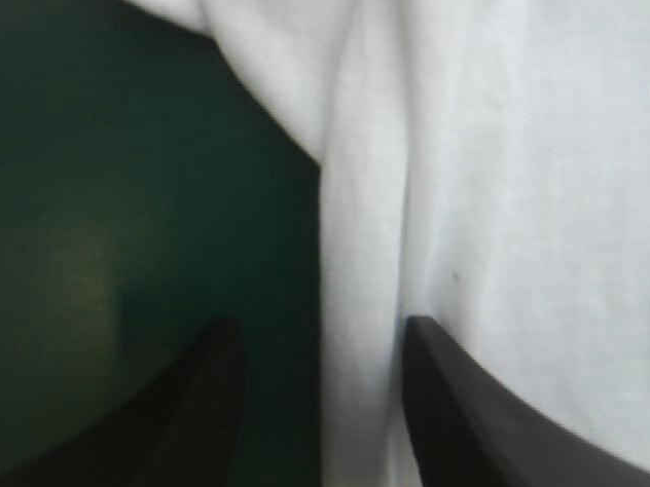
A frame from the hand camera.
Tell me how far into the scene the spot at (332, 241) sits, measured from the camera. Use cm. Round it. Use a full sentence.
In this image, the depth of the spot at (332, 241) is roughly 11 centimeters.
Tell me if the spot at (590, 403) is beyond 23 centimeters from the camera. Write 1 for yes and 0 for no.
0
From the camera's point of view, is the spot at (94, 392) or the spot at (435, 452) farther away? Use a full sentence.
Comparing how far the spot at (435, 452) and the spot at (94, 392) are from the camera, the farther is the spot at (94, 392).
